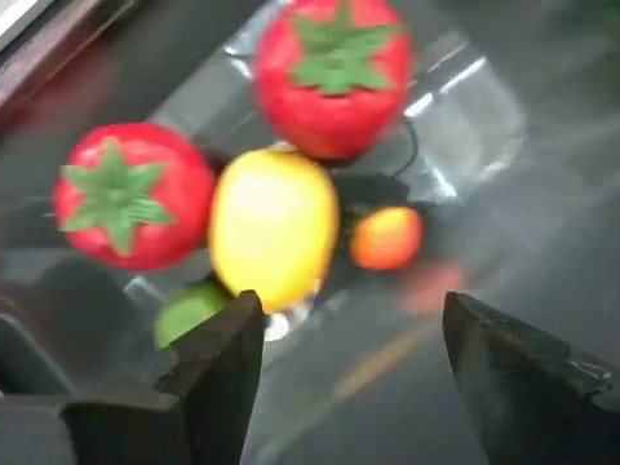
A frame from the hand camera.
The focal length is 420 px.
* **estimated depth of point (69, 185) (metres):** 0.173
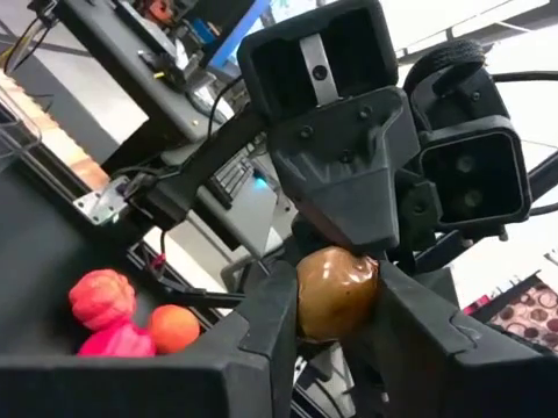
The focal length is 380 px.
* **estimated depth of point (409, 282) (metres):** 0.088
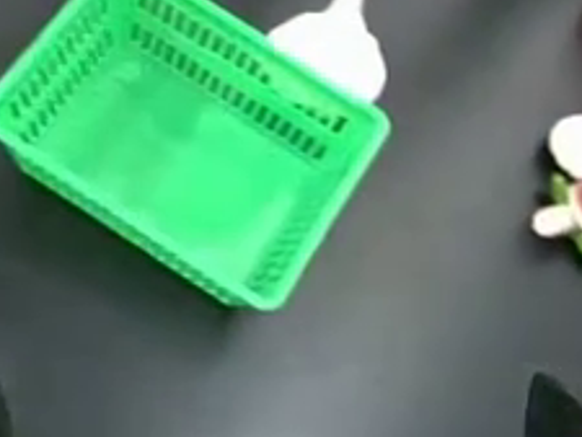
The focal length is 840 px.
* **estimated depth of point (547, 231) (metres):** 0.457
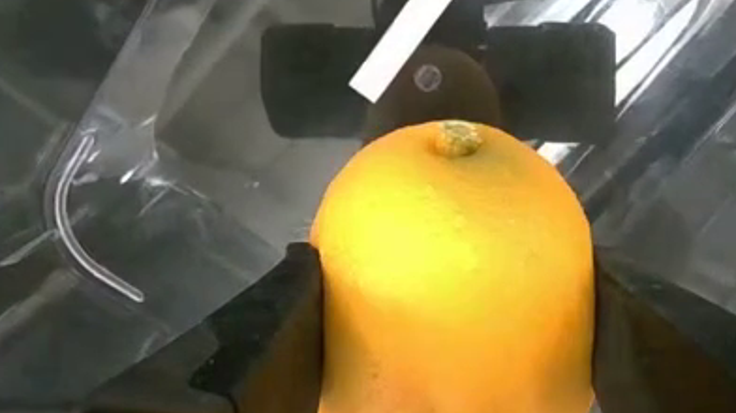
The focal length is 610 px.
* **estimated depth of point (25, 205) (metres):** 0.197
